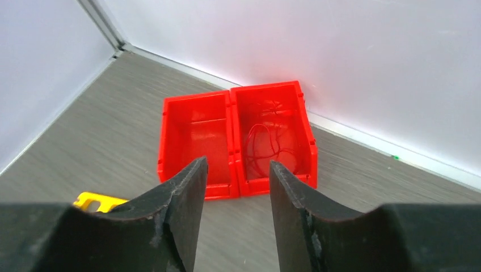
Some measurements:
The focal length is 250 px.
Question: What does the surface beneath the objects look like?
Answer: The objects are on a flat, greyish-brown surface with a wood-like appearance.

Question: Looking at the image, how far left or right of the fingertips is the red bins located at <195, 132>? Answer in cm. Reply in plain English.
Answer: Looks like 9 centimeters left.

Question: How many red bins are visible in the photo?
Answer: There are two red bins.

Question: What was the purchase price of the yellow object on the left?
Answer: The photo cannot show its price.

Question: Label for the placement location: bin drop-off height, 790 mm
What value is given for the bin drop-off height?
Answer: The bin drop-off height is given as 790 mm.

